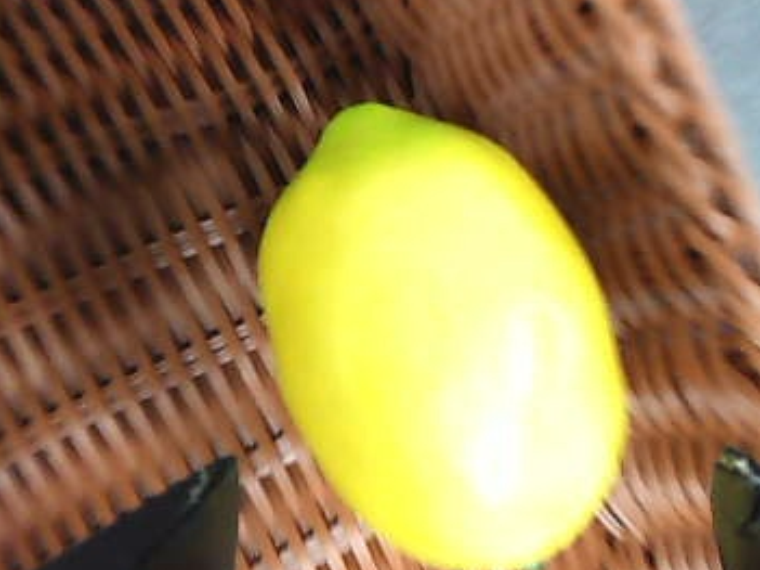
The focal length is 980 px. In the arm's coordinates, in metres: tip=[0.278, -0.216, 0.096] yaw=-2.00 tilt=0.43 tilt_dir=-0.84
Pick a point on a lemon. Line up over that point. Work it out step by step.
Lemon: pixel (444, 341)
Going straight down, the gripper lands at: (460, 469)
Offset right in the image ≈ -0.002 m
Offset up in the image ≈ 0.019 m
Image right, in the arm's axes = (cos(yaw), sin(yaw)) = (cos(-2.00), sin(-2.00)) = (-0.416, -0.909)
Image up, in the arm's axes = (-sin(yaw), cos(yaw)) = (0.909, -0.416)
Move = offset right * image right + offset up * image up = -0.002 * (-0.416, -0.909) + 0.019 * (0.909, -0.416) = (0.018, -0.006) m
New position = tip + move = (0.278, -0.216) + (0.018, -0.006) = (0.296, -0.222) m
Distance to move = sqrt(0.018^2 + (-0.006)^2) = 0.019 m
Lined up before moving (within 0.02 m)? 0.019 < 0.02, so yes
